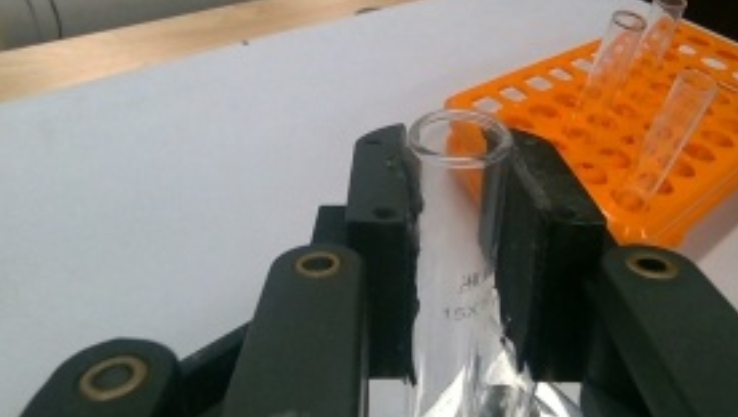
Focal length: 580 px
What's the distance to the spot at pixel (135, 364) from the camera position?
about 6.3 cm
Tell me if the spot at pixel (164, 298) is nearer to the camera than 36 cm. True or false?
true
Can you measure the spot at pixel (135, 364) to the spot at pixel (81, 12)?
about 196.6 cm
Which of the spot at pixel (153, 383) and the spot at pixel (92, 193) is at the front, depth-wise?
the spot at pixel (153, 383)
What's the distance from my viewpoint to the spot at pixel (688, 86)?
about 20.6 cm
